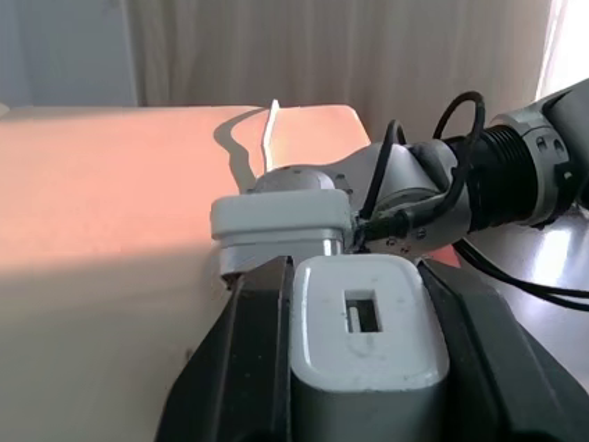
Can you tell how far pixel (x=239, y=264) is from the camera, in centimetres?

17.4 cm

Do you think pixel (x=163, y=256) or the white charger at pixel (x=364, y=373) is closer to the camera?

the white charger at pixel (x=364, y=373)

Which object, pixel (x=349, y=168) or pixel (x=2, y=264), has more distance to the camera?

pixel (x=2, y=264)

What is the distance between the camera and pixel (x=507, y=145), in centimetres?

28.9 cm

Pick the nearer of pixel (x=346, y=357) and pixel (x=564, y=185).

pixel (x=346, y=357)

So how far is pixel (x=564, y=185) from the white charger at pixel (x=364, y=373), in centimetres?

25.9 cm

Estimate how far pixel (x=346, y=357) lies from pixel (x=239, y=264) in the physical scene. Report lengths in centimetres.

10.3 cm

